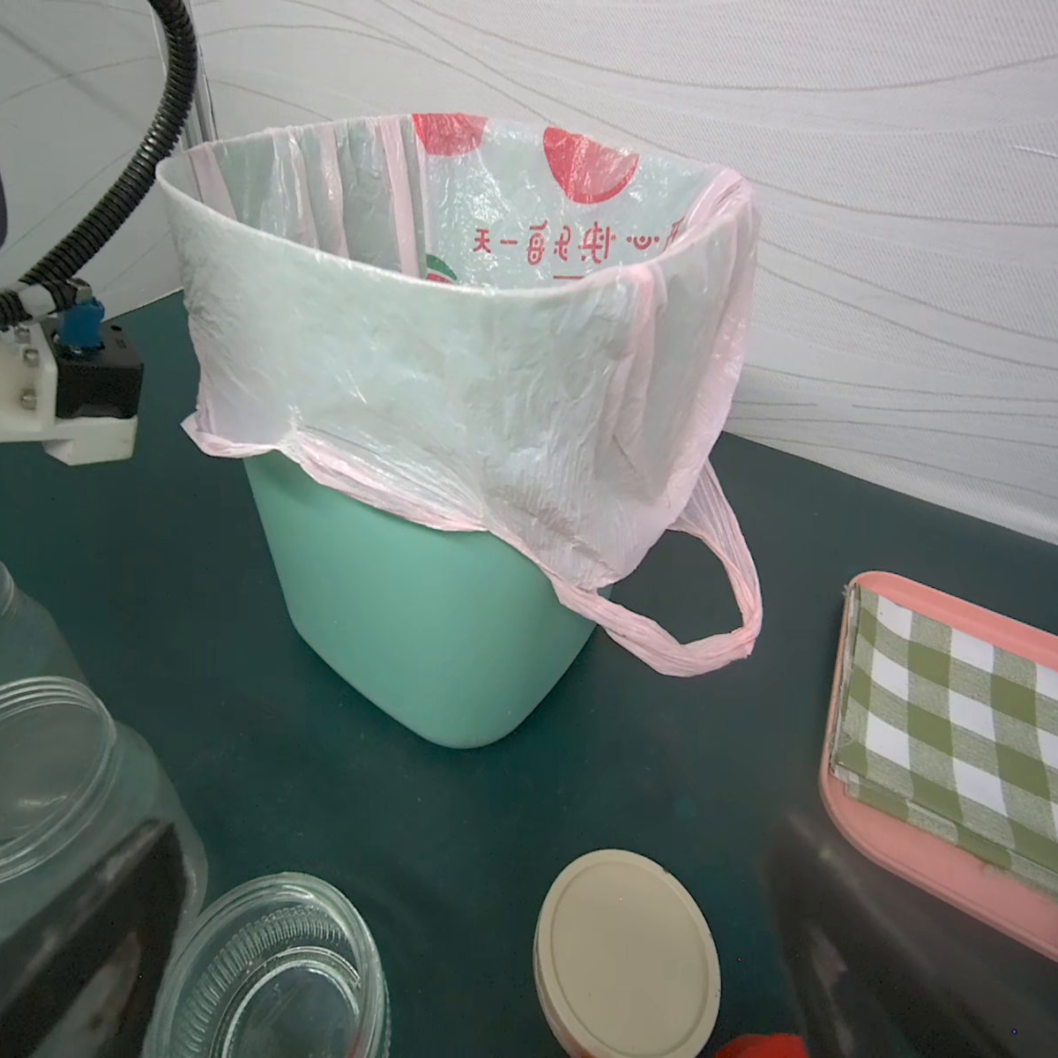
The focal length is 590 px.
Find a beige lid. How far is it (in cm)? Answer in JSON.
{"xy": [624, 952], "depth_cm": 26.7}
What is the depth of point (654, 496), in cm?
26.8
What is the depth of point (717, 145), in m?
0.511
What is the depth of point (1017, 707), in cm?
38.2
